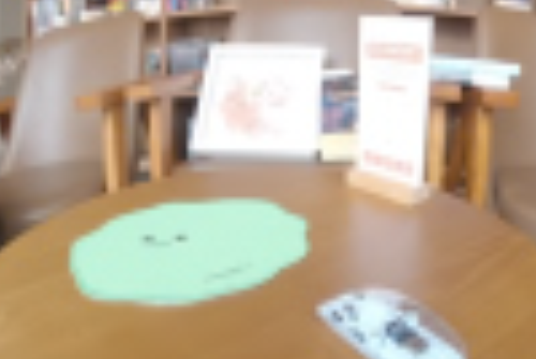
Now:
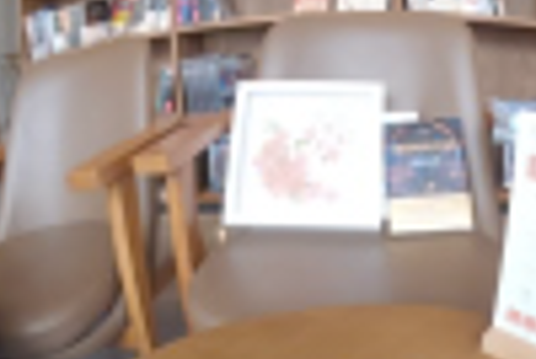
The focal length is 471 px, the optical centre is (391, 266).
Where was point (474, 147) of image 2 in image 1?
hidden
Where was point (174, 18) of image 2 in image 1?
[164, 5]
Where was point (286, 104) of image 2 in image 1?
[247, 63]
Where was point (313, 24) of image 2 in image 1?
[274, 2]
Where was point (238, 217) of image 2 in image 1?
[203, 144]
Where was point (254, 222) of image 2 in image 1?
[215, 148]
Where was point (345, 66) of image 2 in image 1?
[296, 35]
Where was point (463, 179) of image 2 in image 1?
hidden
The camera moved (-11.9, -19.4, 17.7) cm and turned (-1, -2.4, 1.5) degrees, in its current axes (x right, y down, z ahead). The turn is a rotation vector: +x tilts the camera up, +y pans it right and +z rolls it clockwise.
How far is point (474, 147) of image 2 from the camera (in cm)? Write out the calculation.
Match in image 1: hidden, so can't triangulate
Depth by eye ≈ 89.5 cm
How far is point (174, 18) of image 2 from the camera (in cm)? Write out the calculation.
Match in image 1: (164, 5)
Lens distortion: too large to triangulate
Depth by eye ≈ 154.3 cm
